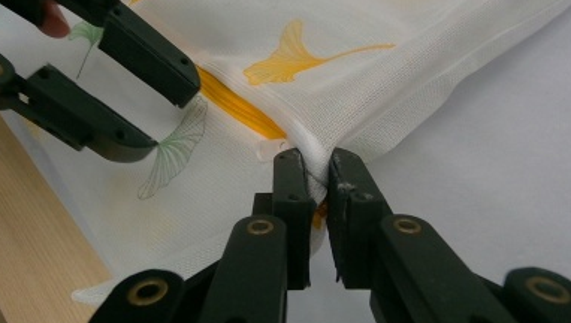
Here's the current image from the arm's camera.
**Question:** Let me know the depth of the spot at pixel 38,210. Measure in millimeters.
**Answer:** Approx. 210 mm

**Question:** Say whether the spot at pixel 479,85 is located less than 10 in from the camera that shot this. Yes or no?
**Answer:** Yes

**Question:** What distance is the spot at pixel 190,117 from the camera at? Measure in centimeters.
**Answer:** Approx. 18.8 cm

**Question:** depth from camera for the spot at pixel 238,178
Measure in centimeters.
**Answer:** Approx. 16.5 cm

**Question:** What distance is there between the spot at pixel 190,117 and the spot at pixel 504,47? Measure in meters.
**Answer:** Approx. 0.161 m

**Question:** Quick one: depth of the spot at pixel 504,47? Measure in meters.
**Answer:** Approx. 0.143 m

